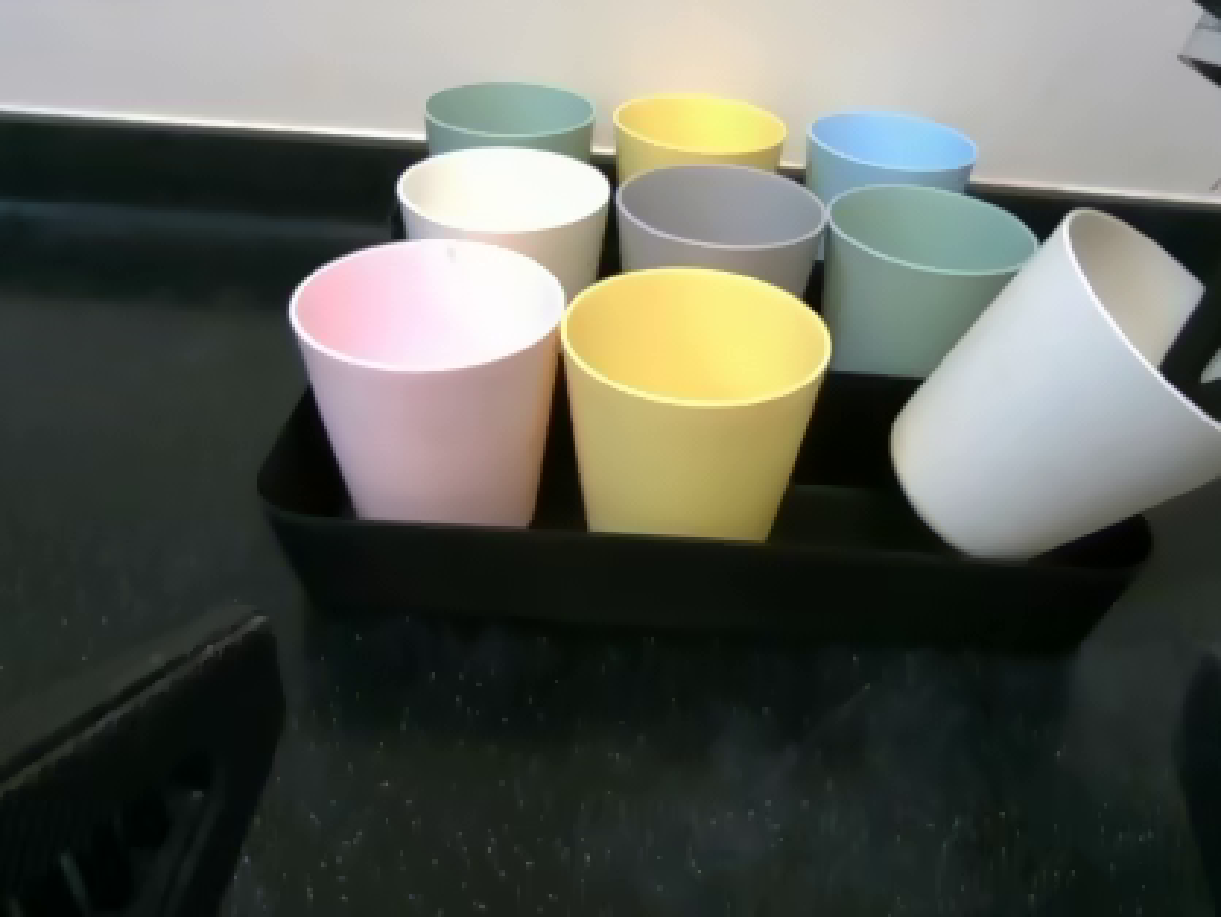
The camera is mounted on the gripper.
How wide is the yellow cup at column 696, row 346 where the fingers would close on it in mm? No need to be exact. Answer: 65 mm
what is distance of the pink cup at column 425, row 316 to the camera
[mm] No need to be exact. Answer: 303 mm
